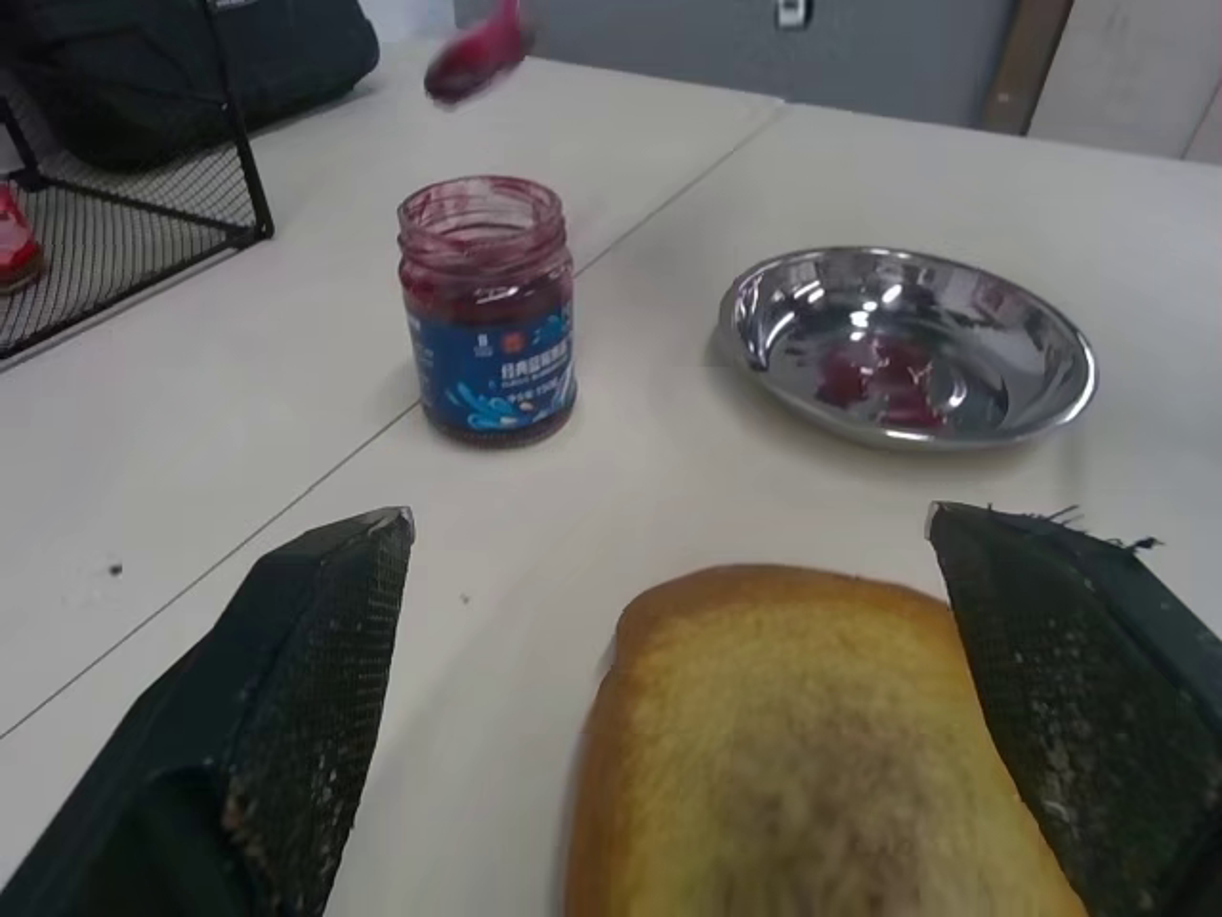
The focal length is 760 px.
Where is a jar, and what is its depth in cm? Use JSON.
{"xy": [485, 268], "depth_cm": 22.9}
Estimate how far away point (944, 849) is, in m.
0.148
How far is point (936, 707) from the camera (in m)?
0.173
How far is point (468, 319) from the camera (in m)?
0.236
